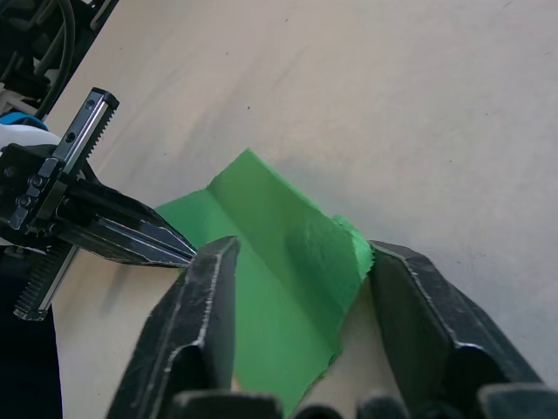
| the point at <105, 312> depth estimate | 20 centimetres |
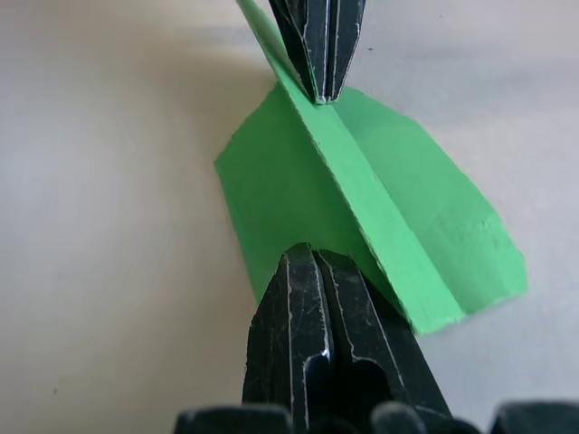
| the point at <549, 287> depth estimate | 11 centimetres |
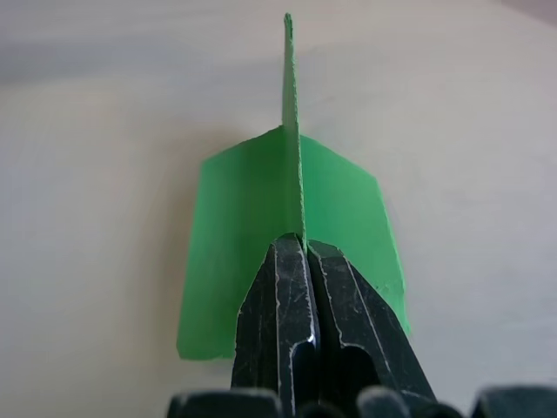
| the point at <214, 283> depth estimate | 13 centimetres |
